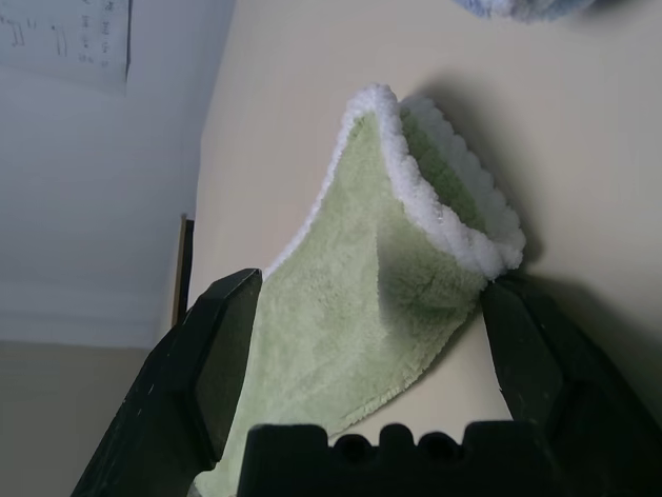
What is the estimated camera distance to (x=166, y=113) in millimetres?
1159

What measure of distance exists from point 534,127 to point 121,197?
1401 millimetres

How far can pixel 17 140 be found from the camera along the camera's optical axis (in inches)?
44.58

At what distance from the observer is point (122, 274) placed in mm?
1533

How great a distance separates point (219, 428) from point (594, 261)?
100mm

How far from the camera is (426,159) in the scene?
14.0 centimetres

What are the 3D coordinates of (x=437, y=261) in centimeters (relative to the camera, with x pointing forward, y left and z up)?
(11.9, -3.0, -0.4)

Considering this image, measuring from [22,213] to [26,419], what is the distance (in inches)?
28.04

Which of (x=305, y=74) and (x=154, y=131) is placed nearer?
(x=305, y=74)

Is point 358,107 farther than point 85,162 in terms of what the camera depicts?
No

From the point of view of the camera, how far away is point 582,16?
0.116 m

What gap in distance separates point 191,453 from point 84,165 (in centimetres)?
137.2

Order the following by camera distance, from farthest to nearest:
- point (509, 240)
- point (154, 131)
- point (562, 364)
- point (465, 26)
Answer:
point (154, 131), point (465, 26), point (509, 240), point (562, 364)

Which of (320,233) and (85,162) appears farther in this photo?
(85,162)

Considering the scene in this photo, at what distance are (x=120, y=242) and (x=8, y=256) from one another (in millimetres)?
357

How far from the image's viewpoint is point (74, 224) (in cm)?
134.9

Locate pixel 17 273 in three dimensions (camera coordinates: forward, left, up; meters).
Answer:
(1.413, 1.097, -0.086)

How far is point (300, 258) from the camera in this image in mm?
207

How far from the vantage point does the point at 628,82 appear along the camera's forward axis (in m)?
0.104

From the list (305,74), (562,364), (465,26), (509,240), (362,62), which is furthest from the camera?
(305,74)

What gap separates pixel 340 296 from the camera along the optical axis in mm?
172

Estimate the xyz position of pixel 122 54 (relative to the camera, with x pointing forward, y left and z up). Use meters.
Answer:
(1.034, 0.530, 0.494)

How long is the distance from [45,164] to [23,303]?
632 mm
